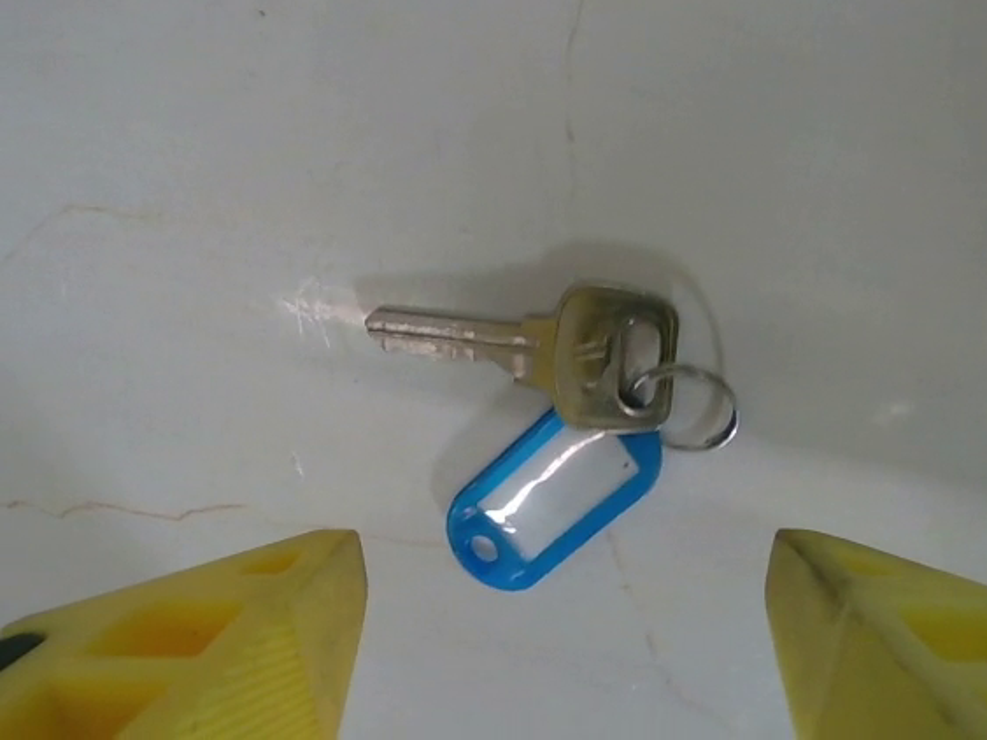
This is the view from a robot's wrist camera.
[request] In standard image coordinates, where y grows downward, which of the key at (570, 353) or the blue tag at (563, 481) has the larger y value?
[reply] The blue tag
[request] If the photo is trimmed a little at a time from the top, which of the blue tag at (563, 481) or the key at (570, 353) gets cut off first?
[reply] The key
